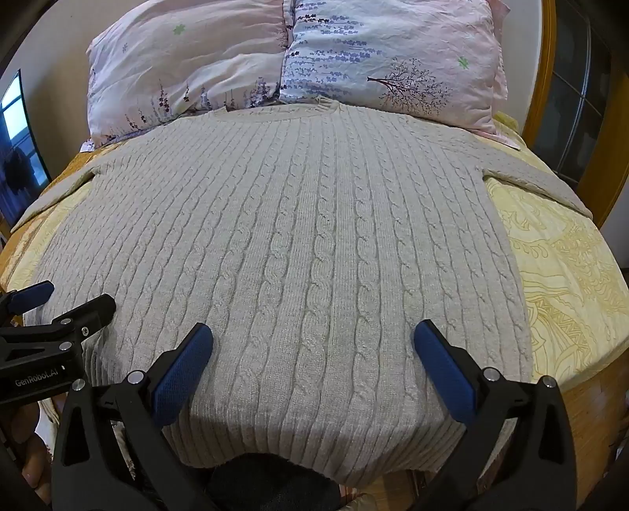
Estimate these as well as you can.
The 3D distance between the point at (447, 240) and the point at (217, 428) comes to 7.2 inches.
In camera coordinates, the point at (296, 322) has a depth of 4.7 inches.
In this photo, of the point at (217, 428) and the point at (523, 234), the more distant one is the point at (523, 234).
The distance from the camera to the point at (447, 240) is 6.2 inches.
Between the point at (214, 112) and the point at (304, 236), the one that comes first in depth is the point at (304, 236).
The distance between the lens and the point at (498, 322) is 4.5 inches.
